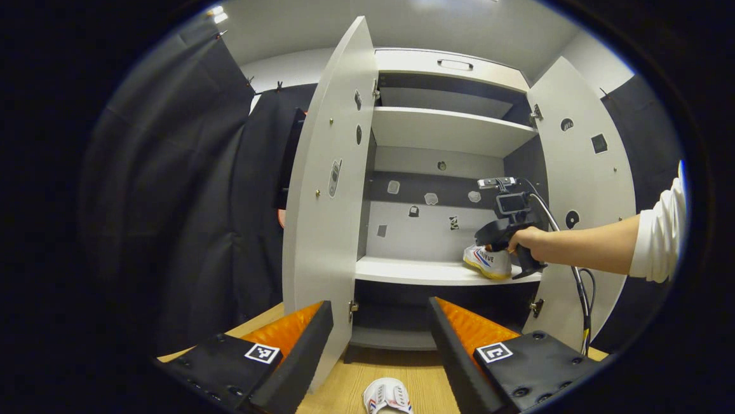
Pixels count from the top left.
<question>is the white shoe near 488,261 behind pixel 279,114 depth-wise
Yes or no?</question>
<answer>no</answer>
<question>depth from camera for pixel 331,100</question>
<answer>19.5 cm</answer>
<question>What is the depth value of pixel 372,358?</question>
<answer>38.1 cm</answer>
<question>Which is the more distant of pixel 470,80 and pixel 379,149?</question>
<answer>pixel 379,149</answer>
